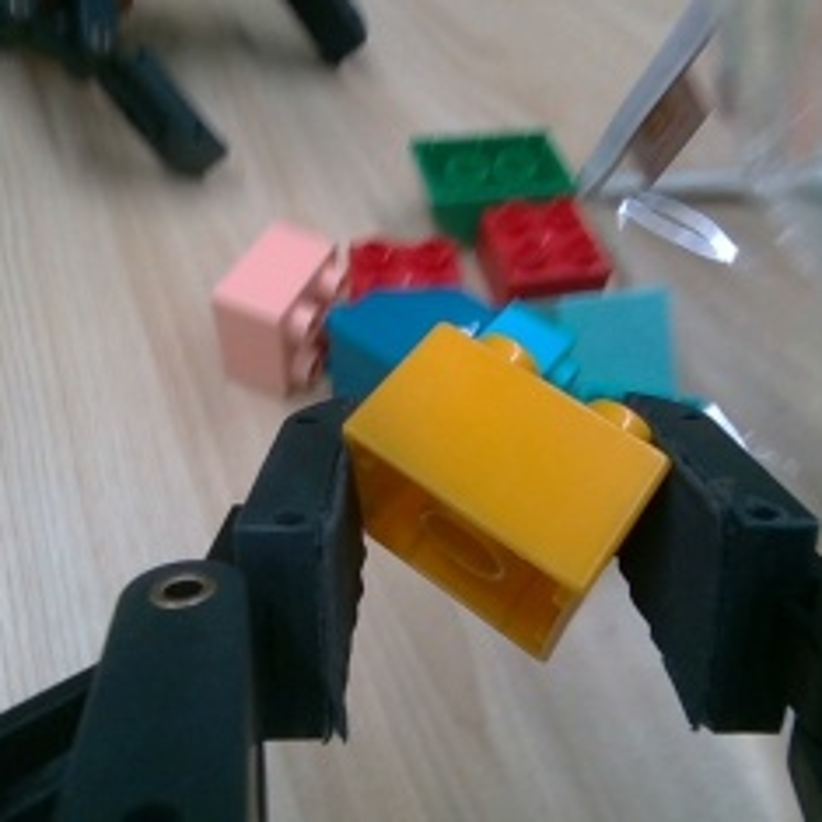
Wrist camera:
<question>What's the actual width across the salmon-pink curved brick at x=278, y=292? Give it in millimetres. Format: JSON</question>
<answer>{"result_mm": 27}</answer>
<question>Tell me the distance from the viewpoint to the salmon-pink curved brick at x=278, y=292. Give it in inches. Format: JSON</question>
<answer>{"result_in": 7.3}</answer>
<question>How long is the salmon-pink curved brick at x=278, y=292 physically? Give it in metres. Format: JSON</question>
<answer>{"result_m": 0.043}</answer>
